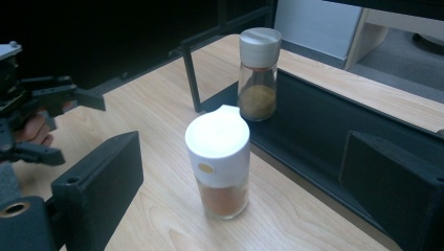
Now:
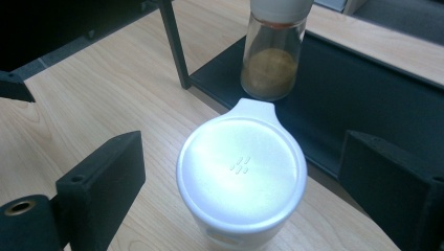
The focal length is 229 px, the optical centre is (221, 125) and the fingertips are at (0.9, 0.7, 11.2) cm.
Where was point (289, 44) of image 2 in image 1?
[268, 81]
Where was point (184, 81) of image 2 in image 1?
[197, 106]
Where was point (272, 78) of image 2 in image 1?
[257, 104]
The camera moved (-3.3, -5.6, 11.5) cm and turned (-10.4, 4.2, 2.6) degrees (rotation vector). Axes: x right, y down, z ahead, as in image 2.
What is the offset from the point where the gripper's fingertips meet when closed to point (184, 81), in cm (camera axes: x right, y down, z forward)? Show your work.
In image 1: (197, 106)
Lens distortion: small
Corrected for the turn = (197, 106) rotated by (10.4, -4.2, -2.6) degrees = (177, 64)
Shift in y = 64 − 81 = -17 px
Pixels from centre = 64 − 125 = -61 px
Depth = (focal length × move down − pixels from centre × move ahead) / shift = (229 × (-5.6) − (-61) × 11.5) / (-17) = (-1282.4 − (-701.5)) / (-17) = -580.9 / (-17) = 34.2 cm
Right of the camera ≈ -5.5 cm
Down from the camera ≈ -6.7 cm
Offset = (right, down, depth) − fingertips = (-5.5, -6.7, 34.2) − (0.9, 0.7, 11.2) = (-6.4, -7.4, 23.0) cm
Would the fingertips close on that exact spot? no
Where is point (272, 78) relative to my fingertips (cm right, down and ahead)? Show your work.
In image 1: (257, 104)
Lens distortion: small
Corrected for the turn = (257, 104) rotated by (10.4, -4.2, -2.6) degrees = (239, 60)
Shift in x = 239 − 272 = -33 px
Pixels from centre = 239 − 221 = 18 px
Depth = (focal length × move right − pixels from centre × move ahead) / shift = (229 × (-3.3) − 18 × 11.5) / (-33) = (-755.7 − 207) / (-33) = -962.7 / (-33) = 29.2 cm
Right of the camera = (x − centre x) × depth / focal length = (272 − 221) × 29.2 / 229 = 6.5 cm
Down from the camera = (y − centre y) × depth / focal length = (78 − 125) × 29.2 / 229 = -6.0 cm
Offset = (right, down, depth) − fingertips = (6.5, -6.0, 29.2) − (0.9, 0.7, 11.2) = (5.6, -6.7, 18.0) cm
Would the fingertips close on that exact spot? no
